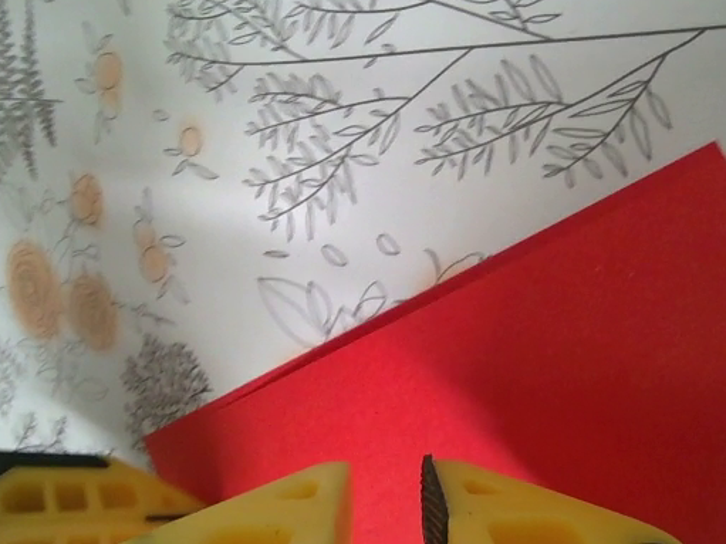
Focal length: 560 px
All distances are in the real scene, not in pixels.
> Now find how far point (399, 212) is from point (152, 284).
Approximately 0.09m.
> Distance between point (601, 120) and point (388, 94) please
My estimate is 0.04m.
> Using depth, how far is point (182, 361) from point (527, 101)?
About 0.13m.
> Point (152, 284) closer than point (601, 120)? (Y/N)
N
> distance from camera to point (399, 212)?
Maybe 0.12m.
> Give me the range from the camera to point (182, 361).
It's 0.18m away.
> Which of these two is further from the camera: point (388, 94), point (43, 26)?
I'd go with point (43, 26).
